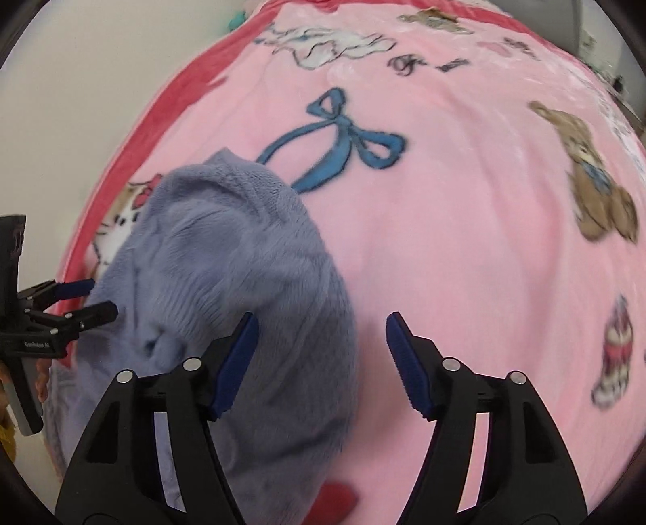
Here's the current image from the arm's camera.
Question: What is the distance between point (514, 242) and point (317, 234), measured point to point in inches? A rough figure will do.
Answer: 6 inches

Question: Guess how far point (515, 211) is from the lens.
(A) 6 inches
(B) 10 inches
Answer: A

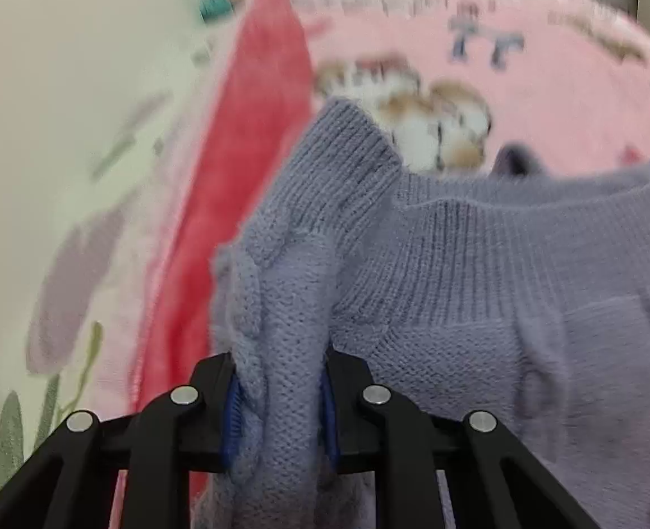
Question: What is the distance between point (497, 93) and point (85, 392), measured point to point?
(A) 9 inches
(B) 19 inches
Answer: B

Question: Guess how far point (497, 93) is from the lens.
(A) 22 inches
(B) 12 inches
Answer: B

